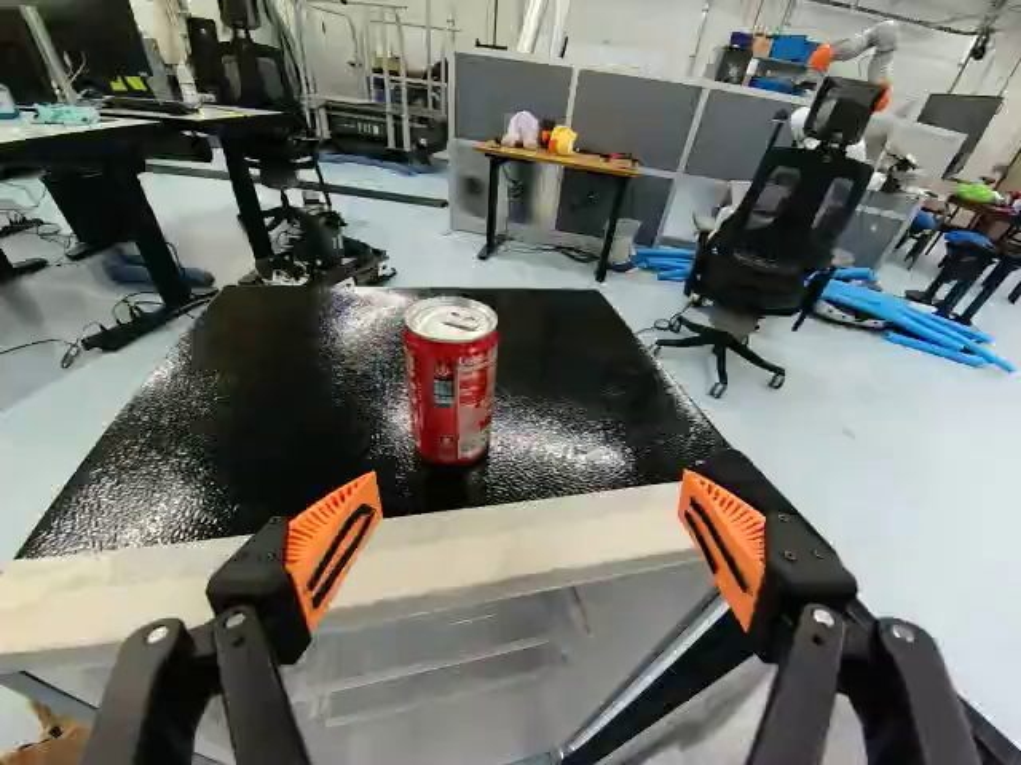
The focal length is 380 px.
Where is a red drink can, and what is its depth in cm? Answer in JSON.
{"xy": [449, 330], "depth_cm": 22.0}
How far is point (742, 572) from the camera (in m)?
0.127
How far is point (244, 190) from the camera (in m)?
1.838
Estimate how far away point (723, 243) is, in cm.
165.9
